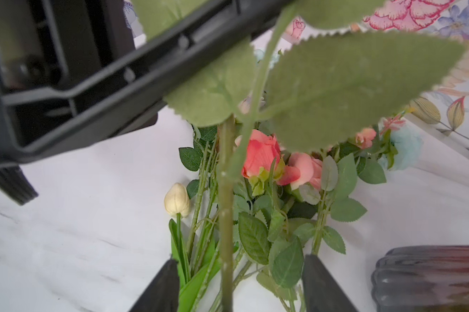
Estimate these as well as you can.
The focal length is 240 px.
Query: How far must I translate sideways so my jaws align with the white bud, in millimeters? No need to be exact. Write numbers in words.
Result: left eighty-five millimetres
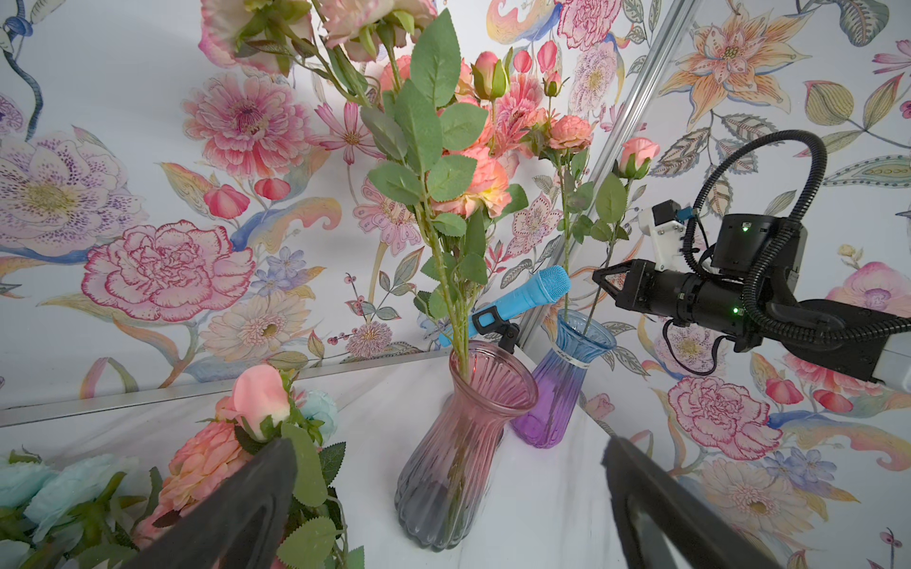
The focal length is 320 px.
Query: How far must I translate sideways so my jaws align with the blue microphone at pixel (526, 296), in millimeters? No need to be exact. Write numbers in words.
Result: right one hundred eleven millimetres
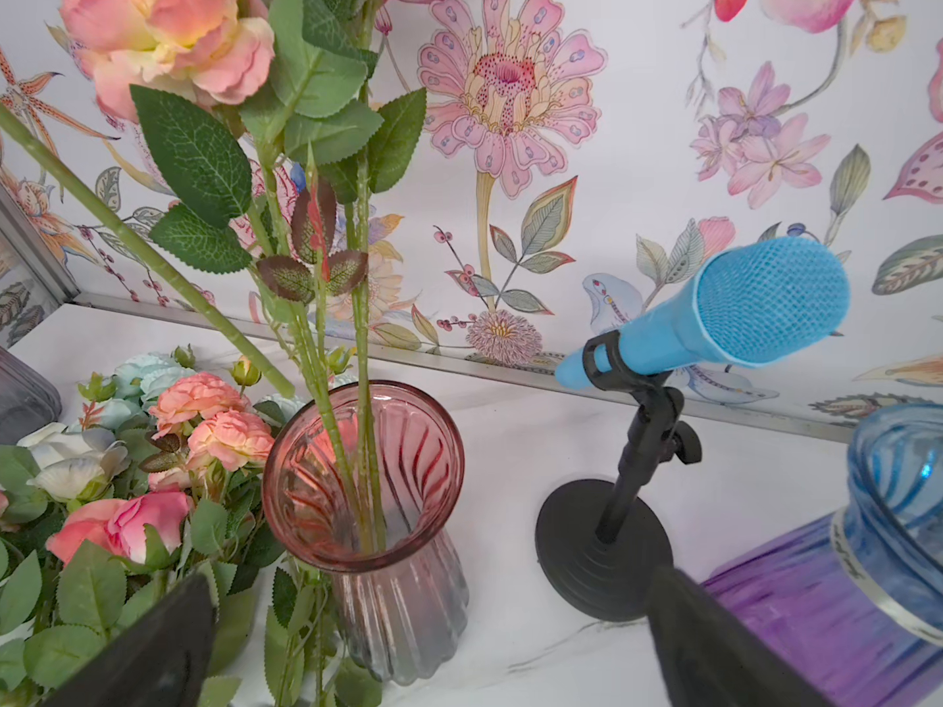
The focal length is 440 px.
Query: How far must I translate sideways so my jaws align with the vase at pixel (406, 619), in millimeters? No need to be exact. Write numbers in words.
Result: left fifteen millimetres
